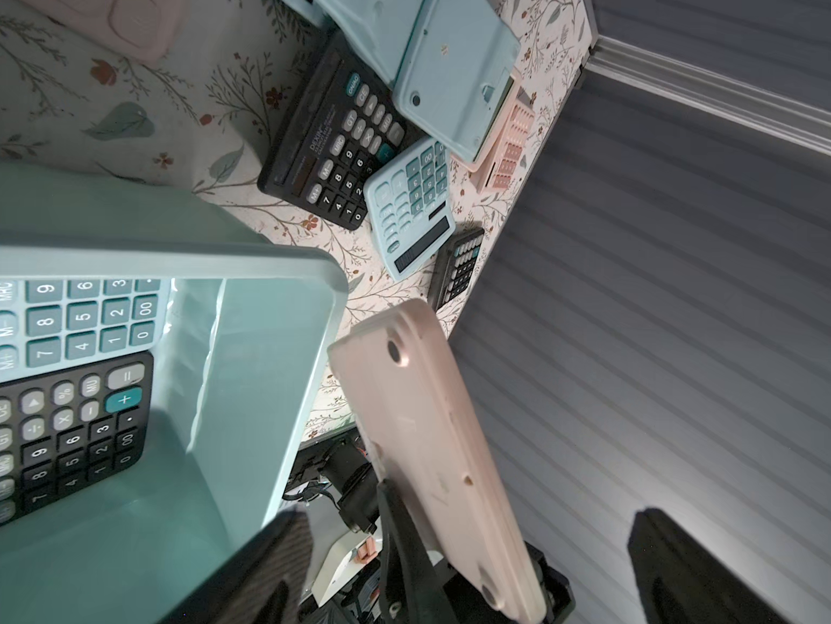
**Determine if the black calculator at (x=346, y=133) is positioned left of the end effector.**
Yes.

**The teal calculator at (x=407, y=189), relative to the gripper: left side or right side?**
Pretty sure it's left.

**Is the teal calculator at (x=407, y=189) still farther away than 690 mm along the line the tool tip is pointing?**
No.

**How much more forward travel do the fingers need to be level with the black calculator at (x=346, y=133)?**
About 280 mm along the axis.

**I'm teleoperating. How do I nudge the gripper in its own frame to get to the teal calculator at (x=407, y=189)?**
Move 61 mm to the left, 32 mm up and 342 mm forward.

